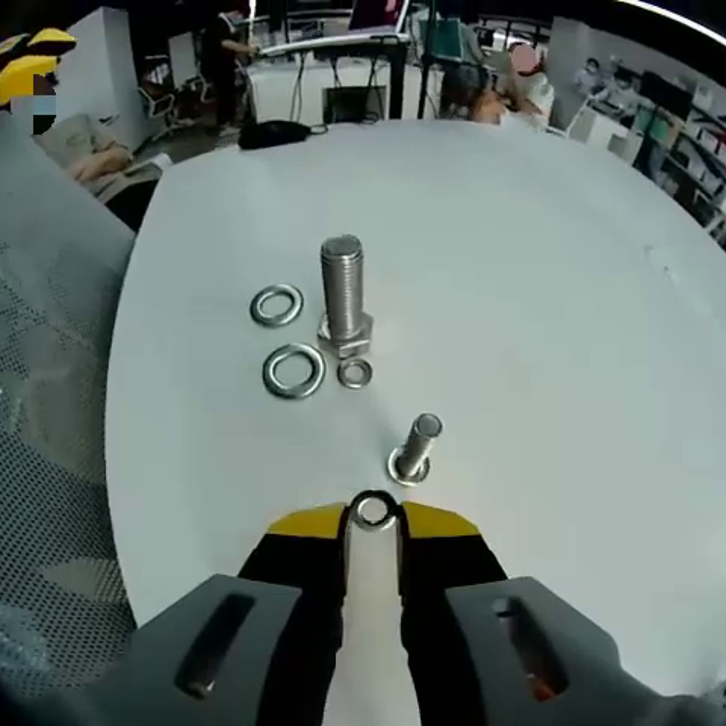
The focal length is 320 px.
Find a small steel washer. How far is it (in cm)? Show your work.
Location: (303, 389)
Opposite edges: (263, 371), (325, 371)
Size in the image = 325 − 263 = 62 px
Physical size ≈ 3.6 cm
Depth = focal length × physical size ÷ size in the image = 320 × 3.6 ÷ 62 = 18.6 cm
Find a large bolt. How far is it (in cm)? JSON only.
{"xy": [347, 325], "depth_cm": 16.8}
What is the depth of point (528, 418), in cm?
16.2
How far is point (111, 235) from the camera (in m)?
0.250
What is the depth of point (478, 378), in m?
0.176
